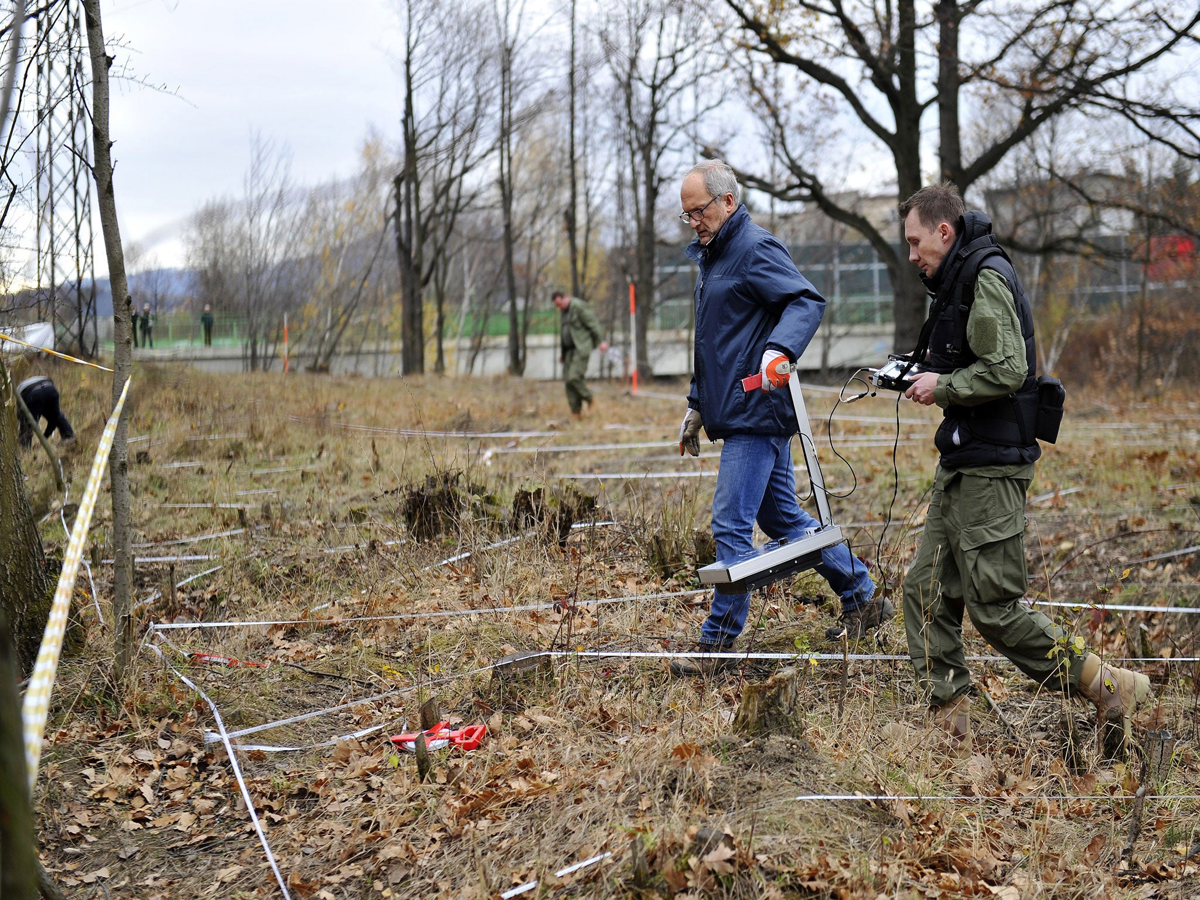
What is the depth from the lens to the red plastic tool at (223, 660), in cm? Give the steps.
Opposite edges: (188, 655), (266, 667)
Real size across the view ≈ 36.5 cm
Size in the image = sqrt((266 - 188)^2 + (667 - 655)^2) = 79 px
Focal length ≈ 980 px
Distance from the camera = focal length * real size / size in the image = 980 * 36.5 / 79 = 452.8 cm
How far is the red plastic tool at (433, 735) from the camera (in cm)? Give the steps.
Opposite edges: (391, 737), (485, 735)
Real size across the view ≈ 35.9 cm
Size in the image = sqrt((485 - 391)^2 + (737 - 735)^2) = 94 px
Distance from the camera = focal length * real size / size in the image = 980 * 35.9 / 94 = 374.3 cm
